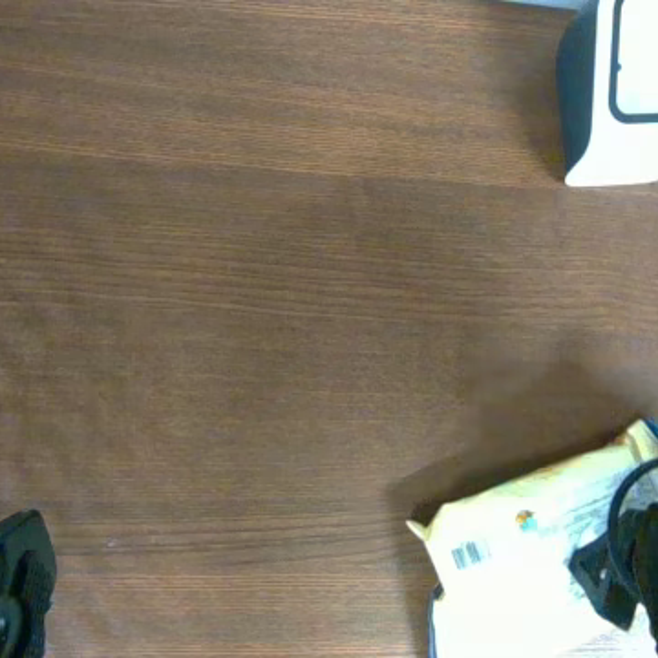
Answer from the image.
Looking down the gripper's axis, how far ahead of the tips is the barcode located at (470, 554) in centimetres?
21.8 cm
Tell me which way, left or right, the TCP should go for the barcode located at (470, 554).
right
